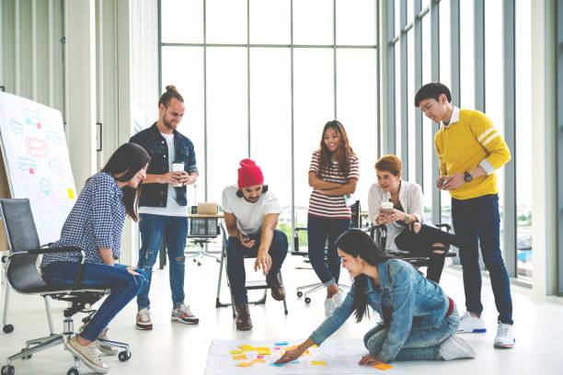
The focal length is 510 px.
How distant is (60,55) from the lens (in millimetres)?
5660

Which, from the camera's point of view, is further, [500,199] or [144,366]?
[500,199]

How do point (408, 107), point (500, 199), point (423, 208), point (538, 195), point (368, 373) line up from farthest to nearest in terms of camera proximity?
point (408, 107)
point (500, 199)
point (538, 195)
point (423, 208)
point (368, 373)

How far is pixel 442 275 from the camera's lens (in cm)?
627

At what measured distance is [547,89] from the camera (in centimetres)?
425

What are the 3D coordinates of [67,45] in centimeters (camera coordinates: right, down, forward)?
(-173, -115, 414)

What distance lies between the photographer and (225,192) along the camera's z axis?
3400mm

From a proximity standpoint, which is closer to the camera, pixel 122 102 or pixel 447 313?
pixel 447 313

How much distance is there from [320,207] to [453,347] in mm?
1353

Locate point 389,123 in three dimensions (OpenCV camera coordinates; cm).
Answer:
(186, -110, 880)

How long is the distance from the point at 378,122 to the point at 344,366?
7.16 metres

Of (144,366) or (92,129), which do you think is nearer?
(144,366)

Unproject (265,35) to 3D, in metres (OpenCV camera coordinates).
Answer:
(-0.28, -2.62, 8.80)

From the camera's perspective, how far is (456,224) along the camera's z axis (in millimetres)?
2986

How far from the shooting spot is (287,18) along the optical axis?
29.1 feet

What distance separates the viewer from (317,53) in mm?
8922

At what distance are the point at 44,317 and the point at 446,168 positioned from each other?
9.46ft

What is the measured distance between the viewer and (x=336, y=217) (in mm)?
3477

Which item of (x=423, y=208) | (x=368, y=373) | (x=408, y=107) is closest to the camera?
(x=368, y=373)

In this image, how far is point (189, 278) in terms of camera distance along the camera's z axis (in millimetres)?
5789

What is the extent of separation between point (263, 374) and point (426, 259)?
68.6 inches

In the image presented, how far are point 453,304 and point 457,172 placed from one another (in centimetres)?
80

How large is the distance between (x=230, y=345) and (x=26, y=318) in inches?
66.1
